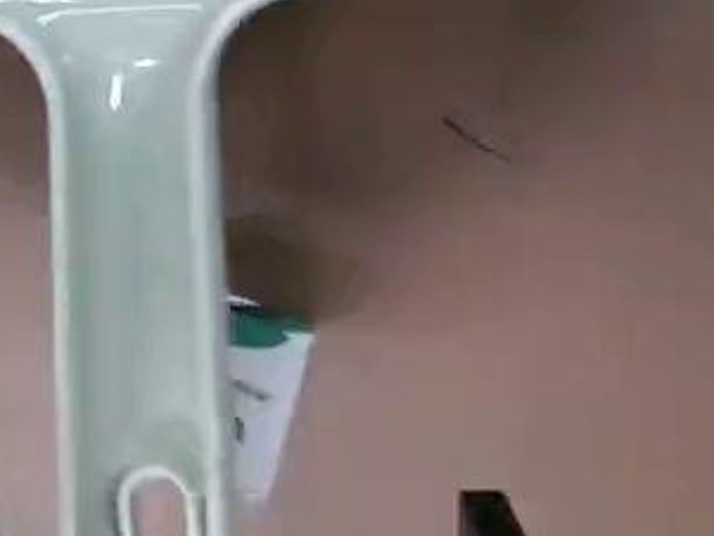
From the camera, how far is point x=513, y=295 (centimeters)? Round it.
About 23 cm from the camera.
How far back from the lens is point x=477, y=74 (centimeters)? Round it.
It's about 22 cm away.
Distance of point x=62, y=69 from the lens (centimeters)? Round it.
Depth: 17 cm.
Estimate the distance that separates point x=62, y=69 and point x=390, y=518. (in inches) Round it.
Around 6 in.
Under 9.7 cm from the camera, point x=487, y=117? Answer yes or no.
No.
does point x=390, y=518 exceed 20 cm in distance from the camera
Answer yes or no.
Yes.
